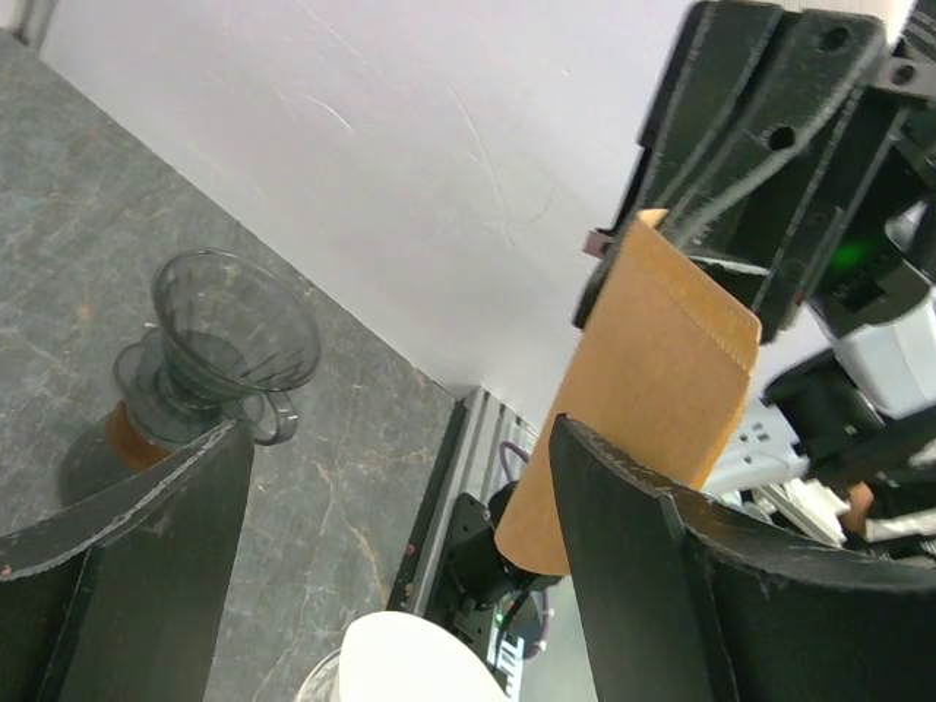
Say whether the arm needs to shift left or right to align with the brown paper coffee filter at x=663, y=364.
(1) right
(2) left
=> 1
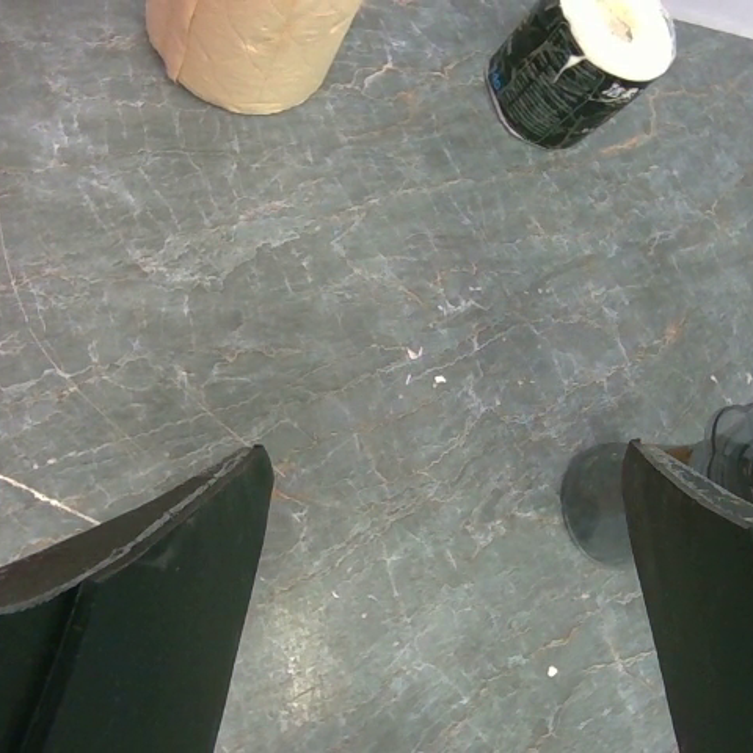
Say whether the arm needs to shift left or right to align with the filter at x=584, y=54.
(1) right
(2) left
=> 1
